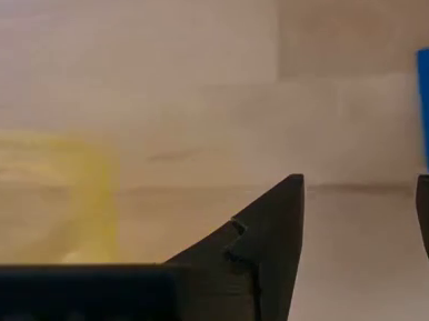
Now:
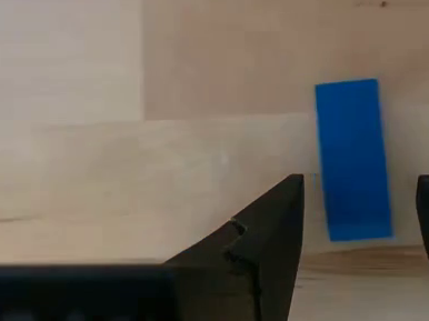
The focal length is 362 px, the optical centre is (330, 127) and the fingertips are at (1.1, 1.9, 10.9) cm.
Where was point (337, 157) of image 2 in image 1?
out of view
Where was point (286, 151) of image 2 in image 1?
[392, 103]
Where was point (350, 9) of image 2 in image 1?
out of view
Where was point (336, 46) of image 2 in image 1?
out of view
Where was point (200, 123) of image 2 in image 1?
[322, 83]
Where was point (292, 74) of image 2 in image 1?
[396, 44]
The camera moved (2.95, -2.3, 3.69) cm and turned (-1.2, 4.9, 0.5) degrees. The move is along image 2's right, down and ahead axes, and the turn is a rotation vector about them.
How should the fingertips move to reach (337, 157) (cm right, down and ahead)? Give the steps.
Same point in image 1: out of view, so can't triangulate
Estimated depth ≈ 12.4 cm
Right of the camera = (x - centre x) · depth / focal length = (337 - 330) · 12.4 / 362 = 0.2 cm
Down from the camera = (y - centre y) · depth / focal length = (157 - 127) · 12.4 / 362 = 1.0 cm
Offset = (right, down, depth) - fingertips = (0.2, 1.0, 12.4) - (1.1, 1.9, 10.9) = (-0.9, -0.9, 1.5) cm
If I closed now, would that point be between the fingertips? no
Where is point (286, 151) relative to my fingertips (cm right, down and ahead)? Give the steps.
Same point in image 1: (392, 103)
Lens distortion: small
With the camera's turn undone = (392, 103) rotated by (1.2, -4.9, -0.5) degrees = (360, 95)
Parallax in x = 360 - 286 = 74 px
Pixels from centre = 360 - 330 = 30 px
Depth = (focal length · move right - pixels from centre · move ahead) / parallax = (362 · 2.95 - 30 · 3.69) / 74 = (1067.9 - 110.7) / 74 = 957.2 / 74 = 12.9 cm
Right of the camera = (x - centre x) · depth / focal length = (286 - 330) · 12.9 / 362 = -1.6 cm
Down from the camera = (y - centre y) · depth / focal length = (151 - 127) · 12.9 / 362 = 0.9 cm
Offset = (right, down, depth) - fingertips = (-1.6, 0.9, 12.9) - (1.1, 1.9, 10.9) = (-2.7, -1.0, 2.0) cm
If I closed now, would that point be between the fingertips? no
